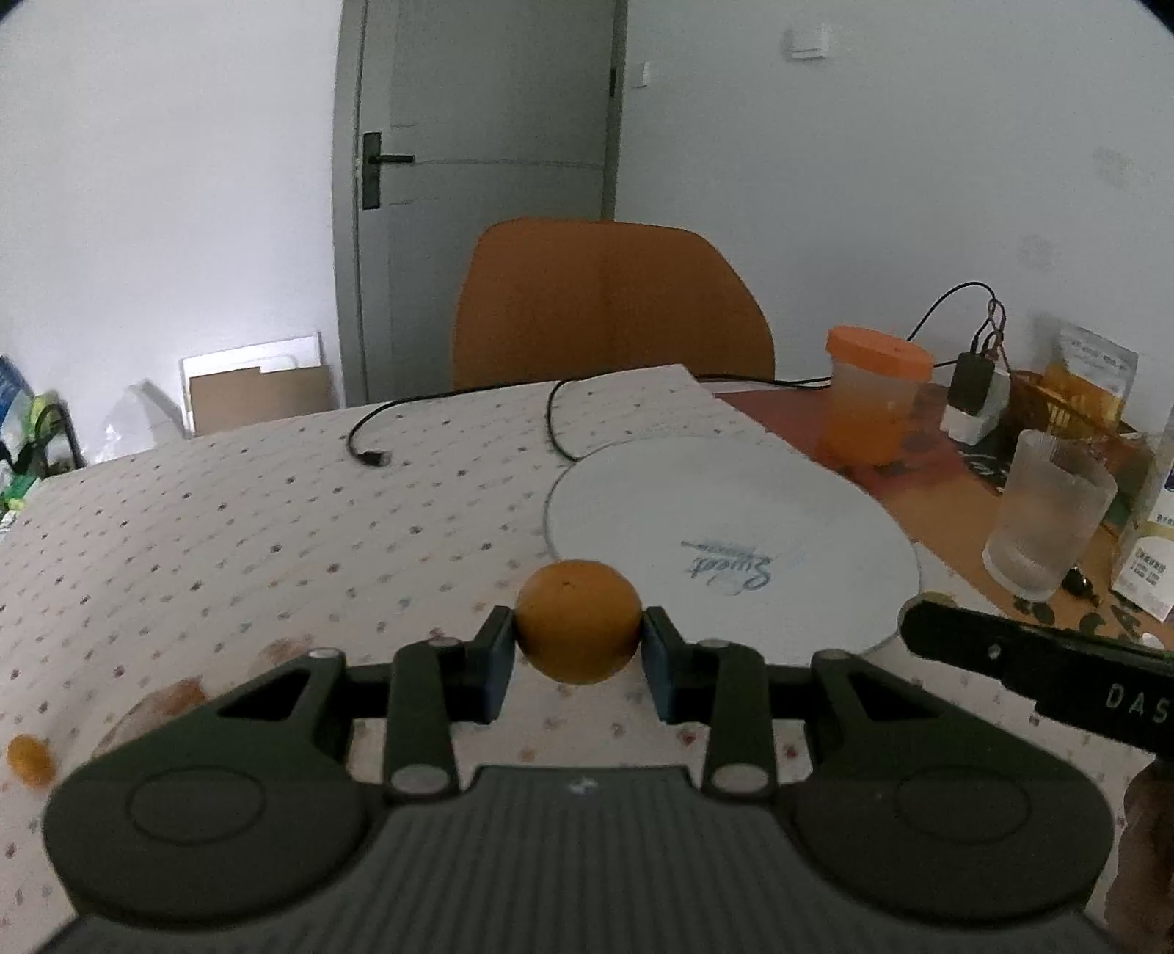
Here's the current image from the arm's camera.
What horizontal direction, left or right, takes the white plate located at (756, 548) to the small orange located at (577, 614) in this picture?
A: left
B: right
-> A: left
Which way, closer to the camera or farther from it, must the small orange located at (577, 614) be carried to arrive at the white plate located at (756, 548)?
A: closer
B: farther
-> B: farther
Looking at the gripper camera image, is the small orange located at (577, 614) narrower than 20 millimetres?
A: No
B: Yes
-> A: No
